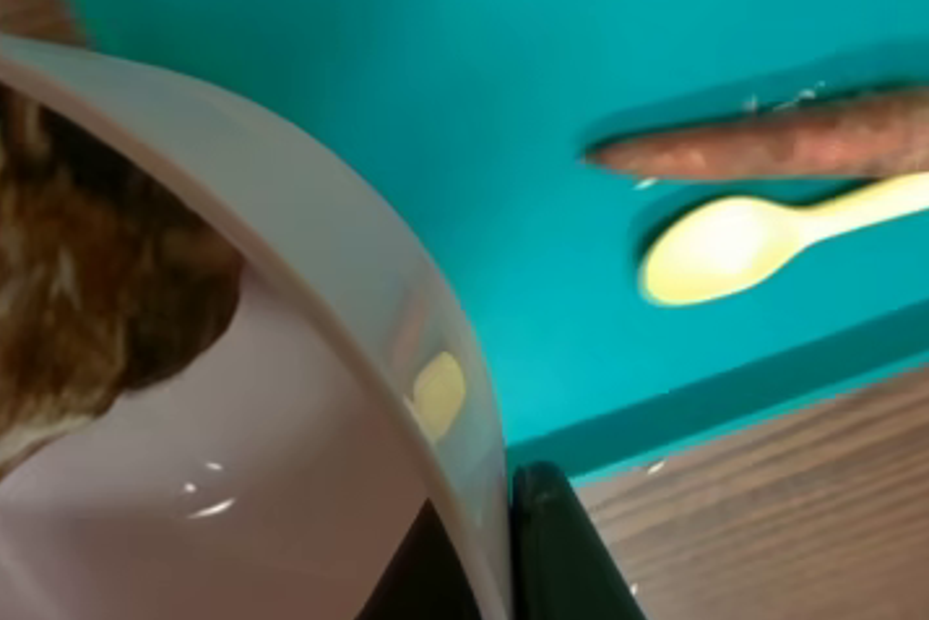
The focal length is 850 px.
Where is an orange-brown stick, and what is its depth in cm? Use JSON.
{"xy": [914, 128], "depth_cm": 25.1}
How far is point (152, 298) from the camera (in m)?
0.133
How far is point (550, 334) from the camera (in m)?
0.286
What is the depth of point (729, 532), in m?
0.329
